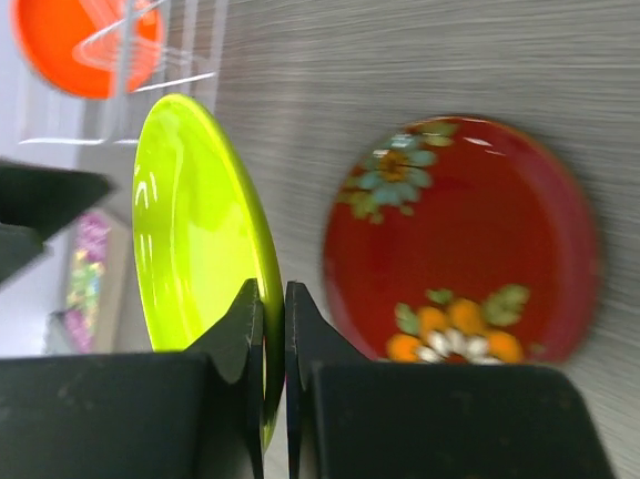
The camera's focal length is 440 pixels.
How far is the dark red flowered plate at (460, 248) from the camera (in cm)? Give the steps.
Real size: about 15.1 cm
Edge pixels: (325, 240), (596, 240)
Apparent size = 596 - 325 = 271 px
Distance from the camera = focal length * real size / apparent size = 440 * 15.1 / 271 = 24.5 cm
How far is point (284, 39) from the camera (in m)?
0.355
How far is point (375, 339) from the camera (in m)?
0.265
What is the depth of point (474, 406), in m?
0.032
